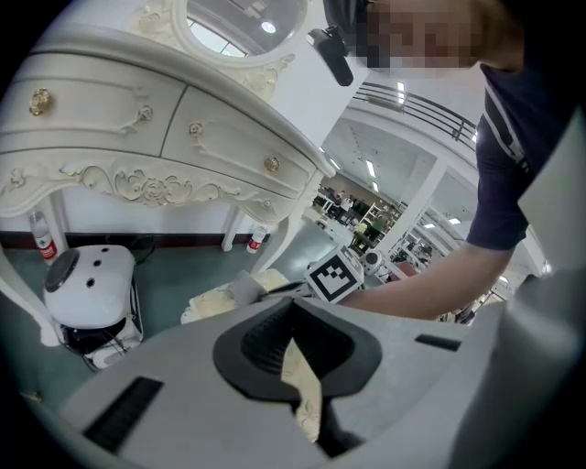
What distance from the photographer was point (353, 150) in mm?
3804

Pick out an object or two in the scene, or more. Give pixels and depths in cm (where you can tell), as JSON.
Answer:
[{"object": "small bottle", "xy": [42, 239]}, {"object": "seat", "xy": [212, 303], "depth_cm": 21.5}]

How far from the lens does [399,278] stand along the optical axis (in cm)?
221.9

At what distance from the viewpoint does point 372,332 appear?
0.06 metres

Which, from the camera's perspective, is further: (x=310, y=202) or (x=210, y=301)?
(x=310, y=202)

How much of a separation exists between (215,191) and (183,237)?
64.5 cm

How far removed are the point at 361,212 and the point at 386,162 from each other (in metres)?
2.09

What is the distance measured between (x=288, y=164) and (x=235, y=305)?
0.33 meters

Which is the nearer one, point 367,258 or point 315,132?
point 315,132

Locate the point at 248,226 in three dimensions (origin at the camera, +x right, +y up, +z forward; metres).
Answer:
(-0.314, 0.036, 0.989)

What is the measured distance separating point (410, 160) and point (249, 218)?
3.50m

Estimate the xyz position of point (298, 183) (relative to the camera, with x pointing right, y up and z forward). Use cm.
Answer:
(2.1, 13.5, 37.8)

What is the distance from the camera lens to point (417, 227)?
179.4 centimetres

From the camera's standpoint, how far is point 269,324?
7.9 centimetres

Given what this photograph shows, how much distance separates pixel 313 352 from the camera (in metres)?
0.08

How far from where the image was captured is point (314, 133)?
0.80 metres

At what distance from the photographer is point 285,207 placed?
0.41m
